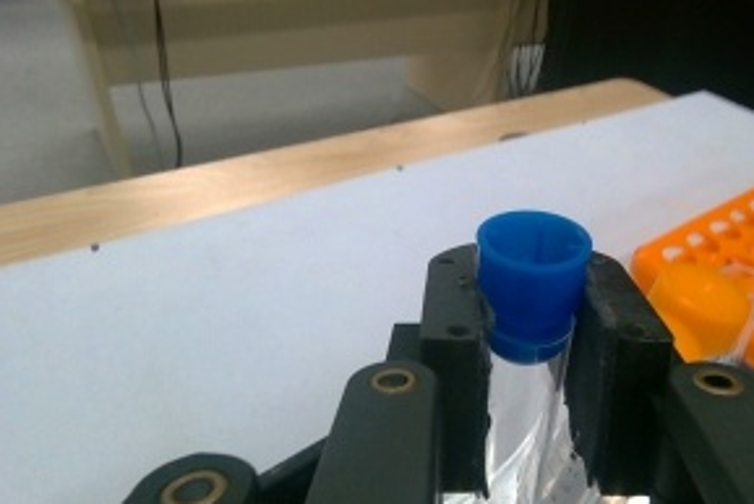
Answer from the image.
1. If the blue cap at (533, 244) were slid straight up to the top edge of the photo, would it still be in the right half?
yes
2. Dragging the blue cap at (533, 244) to the right in the image: toward the centre or away from the centre?
away from the centre
